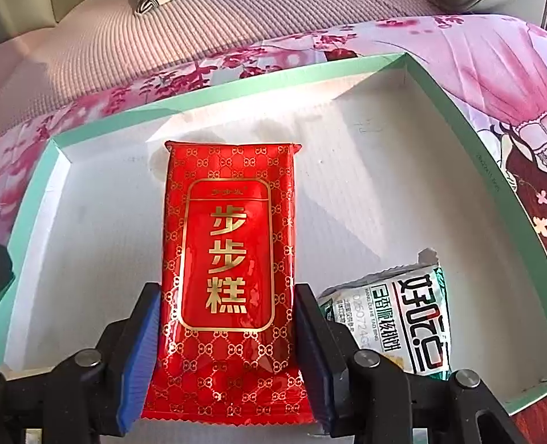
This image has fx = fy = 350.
Is the point at 308,126 more than 40 cm from where the picture was taken? Answer in JSON. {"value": false}
Estimate depth: the point at 254,70. I need it in cm. Answer in JSON. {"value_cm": 28.2}
Next: depth of the point at 94,147 minus depth of the point at 371,265. I need it in cm. Answer in JSON. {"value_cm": 7.6}
Please compute the straight-line distance between the point at 255,399 and the point at 308,126. I need it in cm. Answer in JSON. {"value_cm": 18.3}
Determine whether the point at 11,355 is positioned farther from the camera than the point at 30,402. Answer in JSON. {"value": true}
